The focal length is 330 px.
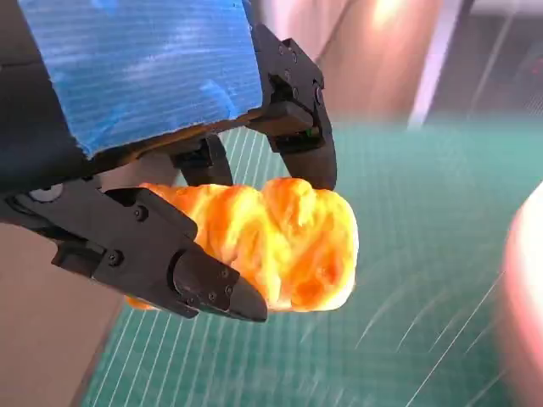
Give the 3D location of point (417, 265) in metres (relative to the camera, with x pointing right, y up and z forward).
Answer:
(0.122, -0.050, 0.273)

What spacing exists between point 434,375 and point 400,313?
4.5 centimetres

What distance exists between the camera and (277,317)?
24.9cm

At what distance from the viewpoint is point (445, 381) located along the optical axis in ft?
0.698

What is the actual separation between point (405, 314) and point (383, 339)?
2.8 cm

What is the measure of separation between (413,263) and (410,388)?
9.9 cm

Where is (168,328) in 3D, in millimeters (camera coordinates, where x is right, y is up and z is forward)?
(-76, -92, 247)

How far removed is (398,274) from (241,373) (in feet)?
0.470

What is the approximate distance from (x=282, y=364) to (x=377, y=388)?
0.206 feet

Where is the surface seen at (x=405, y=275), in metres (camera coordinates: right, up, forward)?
(0.109, -0.056, 0.267)

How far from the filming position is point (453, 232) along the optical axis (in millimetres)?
296

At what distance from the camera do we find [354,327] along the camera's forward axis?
240 mm

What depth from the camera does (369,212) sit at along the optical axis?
318 mm

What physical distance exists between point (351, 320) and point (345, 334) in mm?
12

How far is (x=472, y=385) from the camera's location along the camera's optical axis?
8.31 inches

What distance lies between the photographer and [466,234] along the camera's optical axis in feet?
0.966

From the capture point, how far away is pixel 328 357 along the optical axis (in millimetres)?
226

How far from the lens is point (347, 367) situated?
0.221 metres
